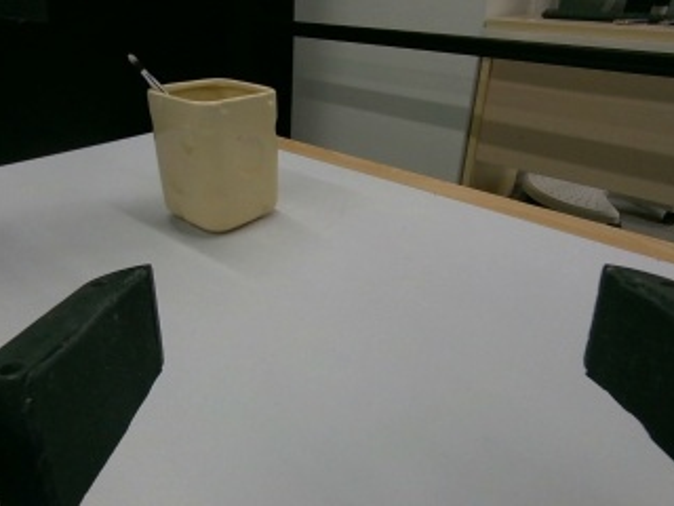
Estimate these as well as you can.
the cup range from camera: 34.3 cm
